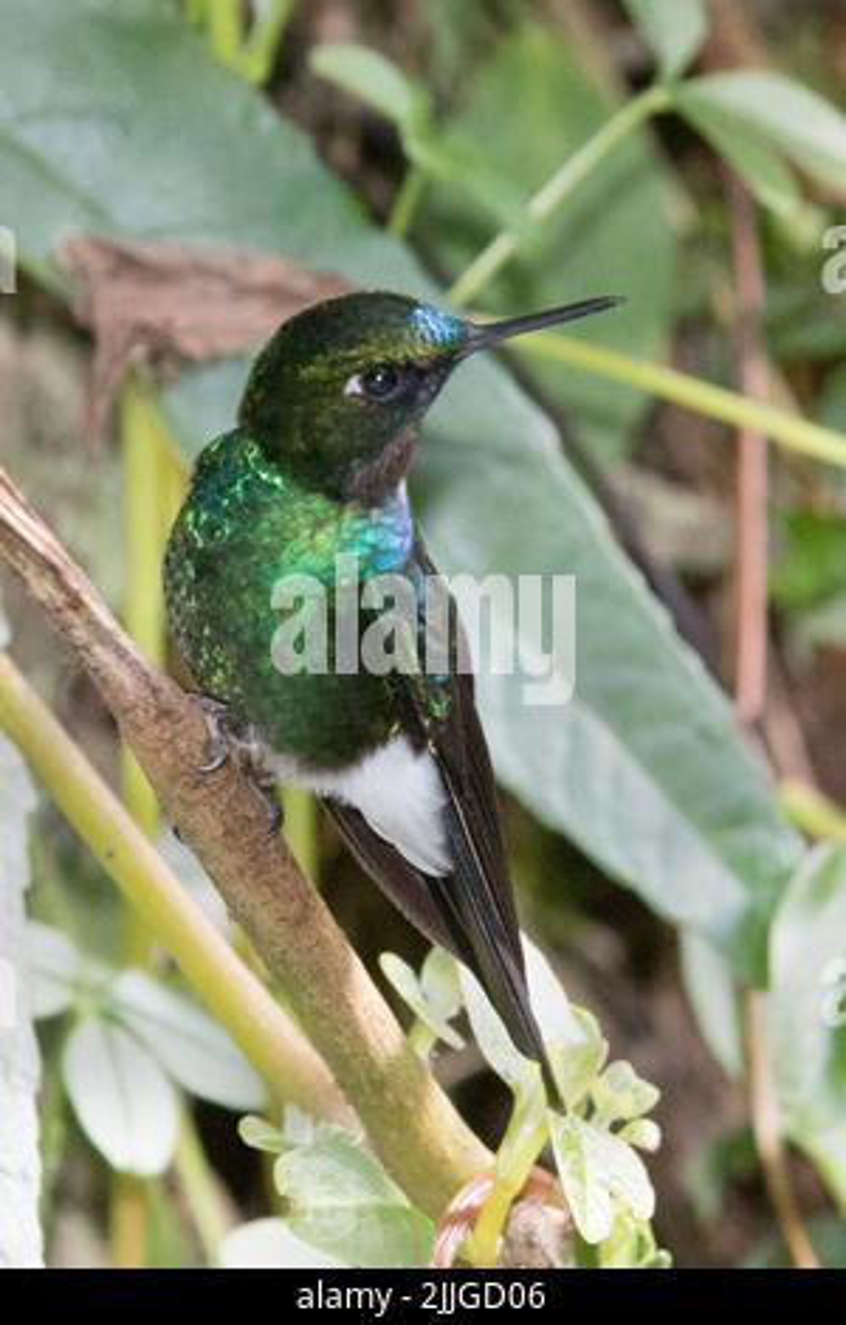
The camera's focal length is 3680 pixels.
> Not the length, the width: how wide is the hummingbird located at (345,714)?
28 millimetres
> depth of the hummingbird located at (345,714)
367 millimetres
